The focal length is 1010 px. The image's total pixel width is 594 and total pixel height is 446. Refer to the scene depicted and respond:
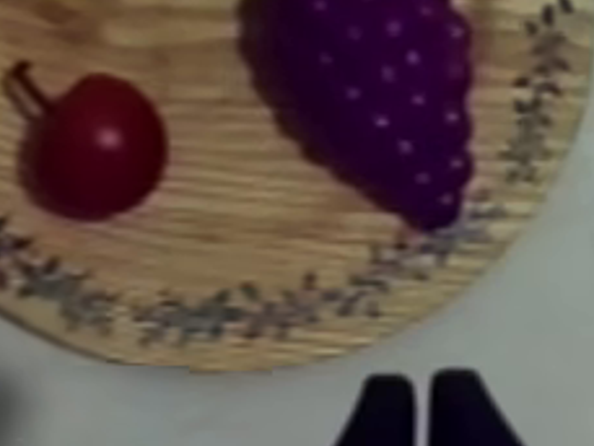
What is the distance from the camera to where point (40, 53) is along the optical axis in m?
0.38

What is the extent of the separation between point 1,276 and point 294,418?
0.13 meters

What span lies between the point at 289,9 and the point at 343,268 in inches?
4.08

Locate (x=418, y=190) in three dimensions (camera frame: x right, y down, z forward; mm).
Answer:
(46, -12, 380)

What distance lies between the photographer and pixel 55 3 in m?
0.38

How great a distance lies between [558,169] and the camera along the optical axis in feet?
1.37

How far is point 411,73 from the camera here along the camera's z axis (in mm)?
362

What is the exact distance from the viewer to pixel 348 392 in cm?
39.9

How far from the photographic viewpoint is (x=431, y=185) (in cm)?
38.0

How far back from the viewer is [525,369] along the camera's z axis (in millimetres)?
420

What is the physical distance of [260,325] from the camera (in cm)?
38.5

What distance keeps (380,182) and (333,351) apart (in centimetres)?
6.8

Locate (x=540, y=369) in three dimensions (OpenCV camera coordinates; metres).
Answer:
(0.104, 0.064, 0.421)

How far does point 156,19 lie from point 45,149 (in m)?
0.08

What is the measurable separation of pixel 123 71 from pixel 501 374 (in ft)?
0.66

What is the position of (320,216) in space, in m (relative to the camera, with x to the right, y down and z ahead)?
(0.009, -0.003, 0.400)

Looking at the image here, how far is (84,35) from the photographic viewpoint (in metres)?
0.39

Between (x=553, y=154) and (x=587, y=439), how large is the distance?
0.13 metres
